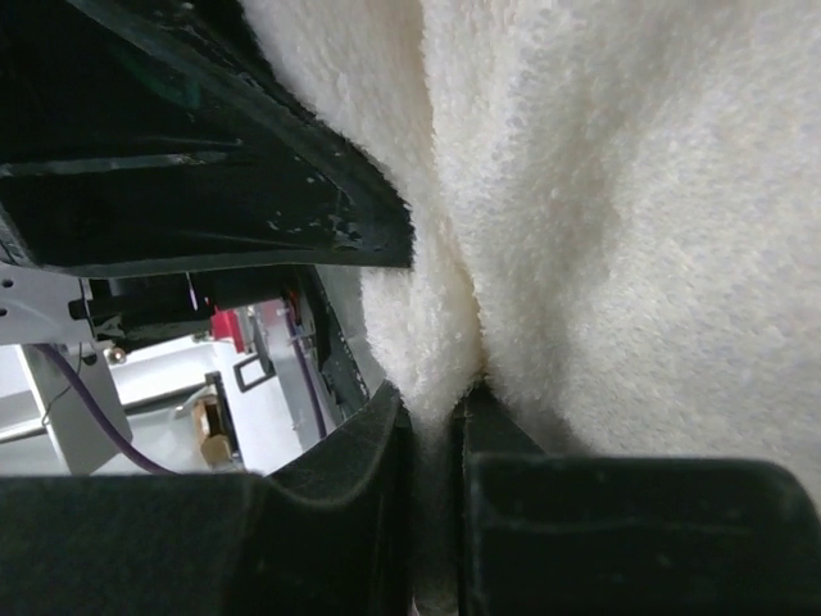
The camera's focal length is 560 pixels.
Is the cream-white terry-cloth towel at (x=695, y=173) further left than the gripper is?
No
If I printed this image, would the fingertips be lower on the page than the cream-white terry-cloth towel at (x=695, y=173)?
Yes
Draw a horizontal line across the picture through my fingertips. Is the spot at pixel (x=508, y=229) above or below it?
Above
